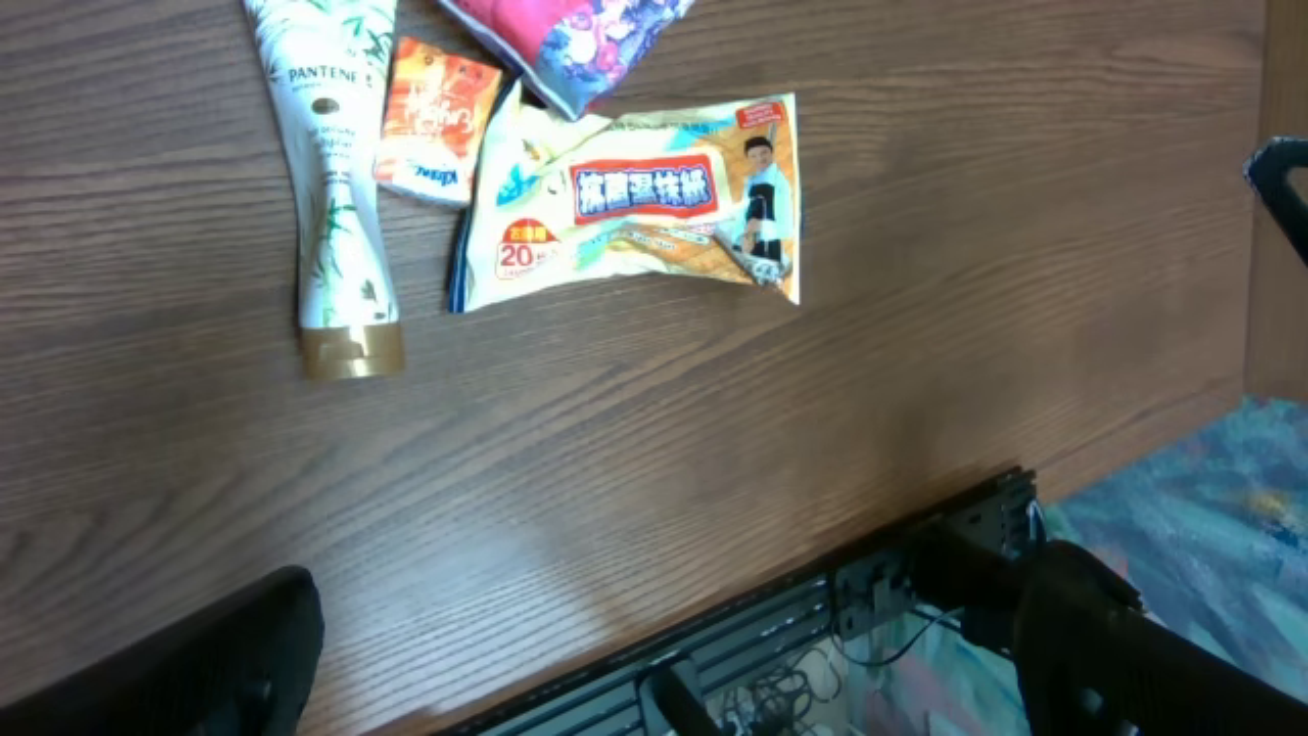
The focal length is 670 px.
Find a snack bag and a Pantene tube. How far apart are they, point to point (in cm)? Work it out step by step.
Snack bag: pixel (650, 193), depth ≈ 38.4 cm
Pantene tube: pixel (319, 37), depth ≈ 30.9 cm
Difference across the image ≈ 16.4 cm
Depth difference = 38.4 - 30.9 = 7.5 cm
Straight-line distance = sqrt(difference across the image^2 + depth difference^2) = sqrt(16.4^2 + 7.5^2) = 18.0 cm
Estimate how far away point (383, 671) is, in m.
0.408
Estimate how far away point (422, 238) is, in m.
0.377
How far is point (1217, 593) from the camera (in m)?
0.914
